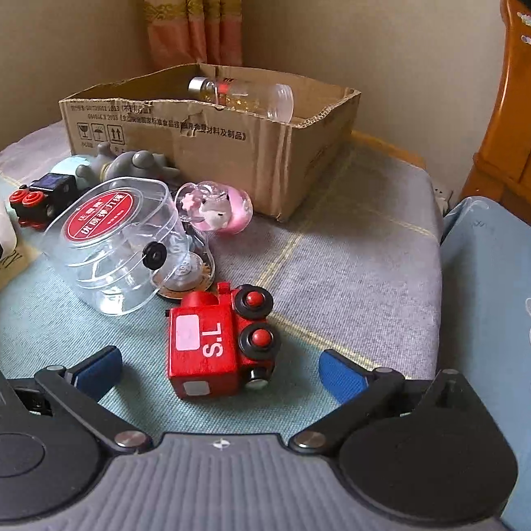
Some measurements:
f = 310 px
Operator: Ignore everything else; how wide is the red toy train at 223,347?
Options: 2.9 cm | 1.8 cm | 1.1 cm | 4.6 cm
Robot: 4.6 cm
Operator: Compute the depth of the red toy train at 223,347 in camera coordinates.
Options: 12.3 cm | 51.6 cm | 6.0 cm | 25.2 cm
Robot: 12.3 cm
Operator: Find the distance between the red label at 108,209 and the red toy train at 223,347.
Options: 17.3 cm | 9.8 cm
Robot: 9.8 cm
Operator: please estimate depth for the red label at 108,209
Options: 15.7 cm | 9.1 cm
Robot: 15.7 cm
